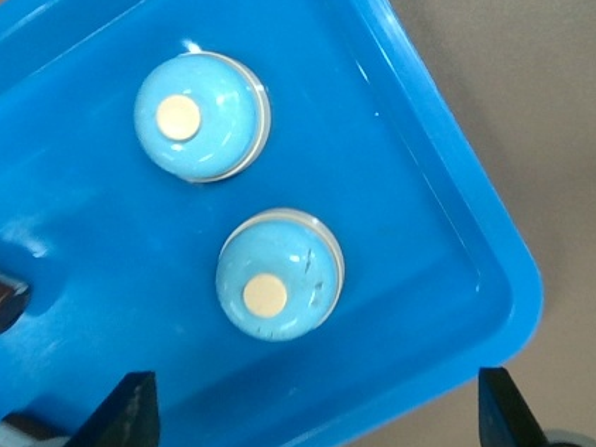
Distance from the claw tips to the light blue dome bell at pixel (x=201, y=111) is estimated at 13.4 centimetres.
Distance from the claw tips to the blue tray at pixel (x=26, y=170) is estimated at 21.9 centimetres.
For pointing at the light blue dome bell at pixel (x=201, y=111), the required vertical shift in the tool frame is up.
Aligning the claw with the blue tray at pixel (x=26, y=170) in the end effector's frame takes 16.4 centimetres to the left and 5.0 centimetres up.
